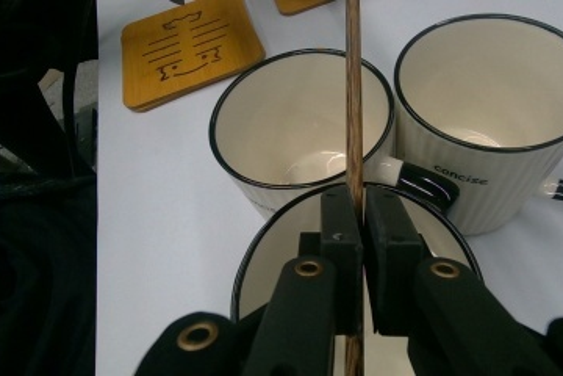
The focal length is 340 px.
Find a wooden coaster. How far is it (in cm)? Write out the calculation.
Location: (191, 44)
Edges: (124, 73), (249, 21)
Size in the image = √((249 - 124)² + (73 - 21)²) = 135 px
Actual size ≈ 13.9 cm
Distance = focal length × actual size / size in the image = 340 × 13.9 / 135 = 35.0 cm
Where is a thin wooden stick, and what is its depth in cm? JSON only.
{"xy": [354, 93], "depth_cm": 11.7}
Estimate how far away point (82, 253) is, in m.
0.328
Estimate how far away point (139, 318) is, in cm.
22.3
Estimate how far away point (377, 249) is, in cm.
7.6
